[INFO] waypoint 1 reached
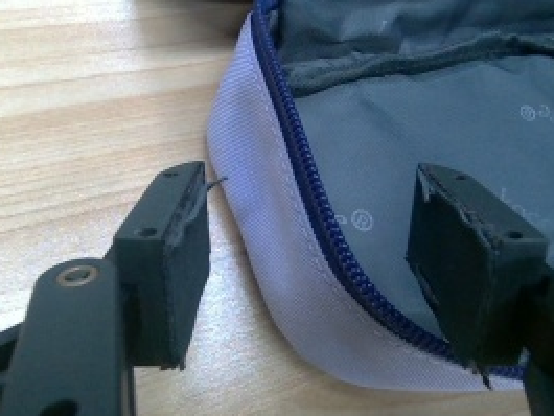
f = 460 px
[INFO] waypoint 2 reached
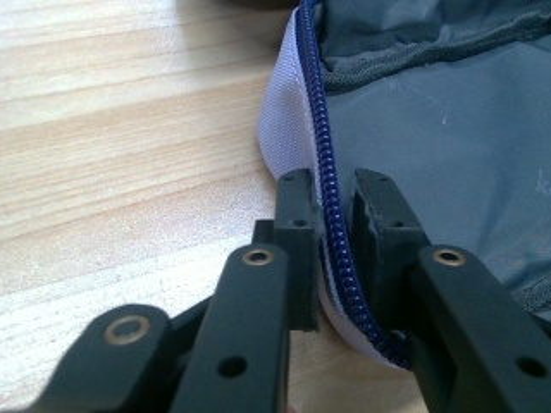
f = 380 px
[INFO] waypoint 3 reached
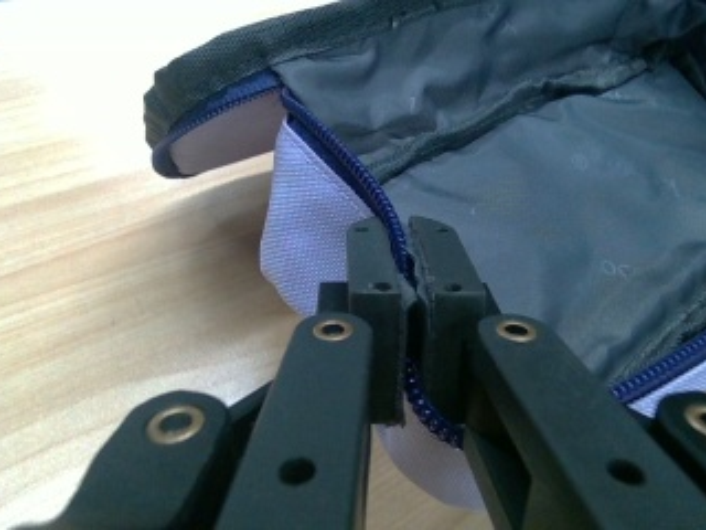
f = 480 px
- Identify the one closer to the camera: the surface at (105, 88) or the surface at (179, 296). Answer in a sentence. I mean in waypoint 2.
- Of the surface at (105, 88) and the surface at (179, 296), the one in front from the camera's view is the surface at (179, 296).
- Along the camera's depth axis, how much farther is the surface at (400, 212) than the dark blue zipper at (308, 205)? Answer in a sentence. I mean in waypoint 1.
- Along the depth axis, the surface at (400, 212) lies beyond the dark blue zipper at (308, 205) by 1.5 inches.
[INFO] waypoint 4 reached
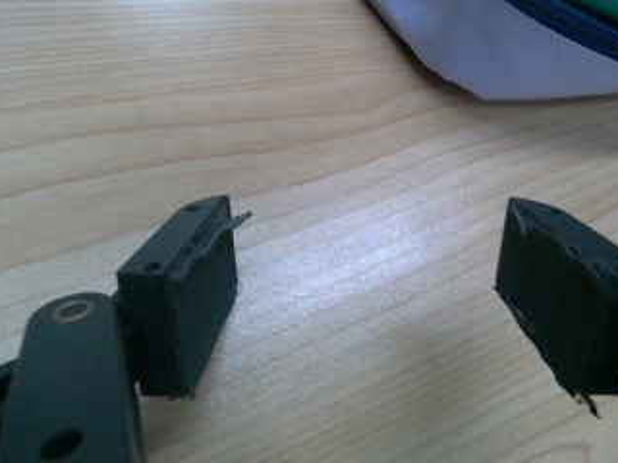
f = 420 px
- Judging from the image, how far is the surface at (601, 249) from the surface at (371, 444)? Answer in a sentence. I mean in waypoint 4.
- As the crow flies, the surface at (601, 249) to the surface at (371, 444) is 2.5 inches.
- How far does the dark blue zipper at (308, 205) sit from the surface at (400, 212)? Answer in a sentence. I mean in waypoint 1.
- A straight line from the surface at (400, 212) to the dark blue zipper at (308, 205) would be 1.9 inches long.
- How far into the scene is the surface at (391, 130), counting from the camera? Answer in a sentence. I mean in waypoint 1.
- The surface at (391, 130) sits 5.7 inches from the camera.
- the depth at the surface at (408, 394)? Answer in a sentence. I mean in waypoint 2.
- The camera sees the surface at (408, 394) at a depth of 4.0 inches.
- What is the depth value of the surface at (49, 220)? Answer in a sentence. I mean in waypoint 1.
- Looking through the camera, the surface at (49, 220) is about 4.8 inches away.
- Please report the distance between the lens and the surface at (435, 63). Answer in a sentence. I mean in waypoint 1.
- The range from the camera to the surface at (435, 63) is 6.6 inches.
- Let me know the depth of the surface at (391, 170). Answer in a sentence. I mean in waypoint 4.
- From the lens, the surface at (391, 170) is about 5.4 inches away.
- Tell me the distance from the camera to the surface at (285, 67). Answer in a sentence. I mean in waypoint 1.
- The picture puts the surface at (285, 67) at a depth of 5.8 inches.
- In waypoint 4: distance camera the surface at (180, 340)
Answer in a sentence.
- In camera coordinates, the surface at (180, 340) has a depth of 2.7 inches.
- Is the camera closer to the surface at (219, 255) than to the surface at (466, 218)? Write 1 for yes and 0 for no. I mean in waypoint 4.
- 1
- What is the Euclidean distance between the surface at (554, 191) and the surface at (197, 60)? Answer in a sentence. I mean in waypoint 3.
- Measured point to point, the surface at (554, 191) and the surface at (197, 60) are 4.8 inches apart.
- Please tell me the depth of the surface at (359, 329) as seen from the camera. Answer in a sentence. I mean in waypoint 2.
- The z-distance from the camera to the surface at (359, 329) is 3.1 inches.
